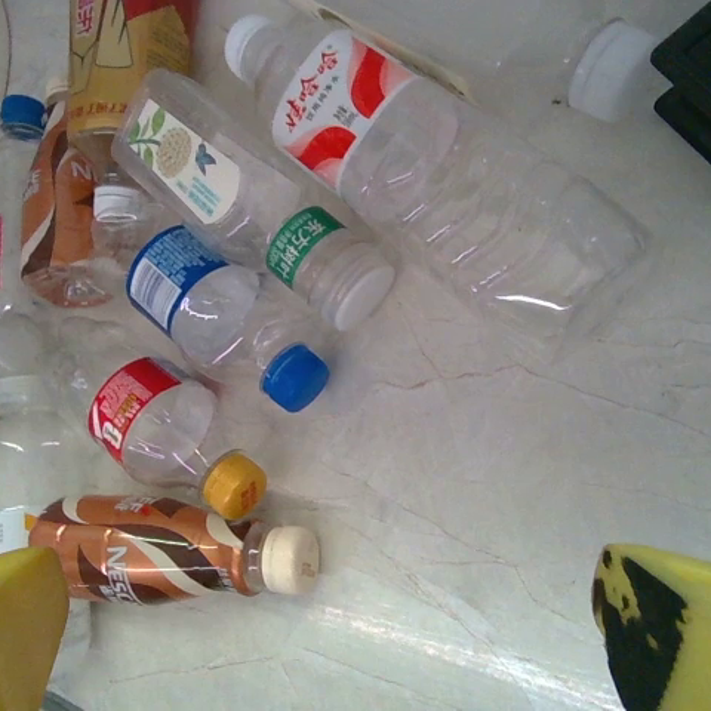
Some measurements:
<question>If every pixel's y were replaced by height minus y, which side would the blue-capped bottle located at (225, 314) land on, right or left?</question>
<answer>Left</answer>
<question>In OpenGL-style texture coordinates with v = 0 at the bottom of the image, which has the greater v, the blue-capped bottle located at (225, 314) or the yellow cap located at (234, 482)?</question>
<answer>The blue-capped bottle</answer>
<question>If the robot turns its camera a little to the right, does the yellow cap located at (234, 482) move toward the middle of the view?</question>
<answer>No</answer>
